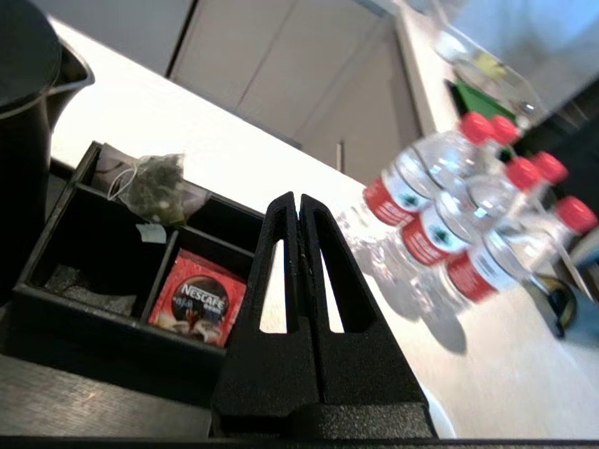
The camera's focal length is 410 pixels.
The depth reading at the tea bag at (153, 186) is 28.0 cm.
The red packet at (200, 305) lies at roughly 32.2 cm from the camera.
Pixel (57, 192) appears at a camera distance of 35.8 cm.
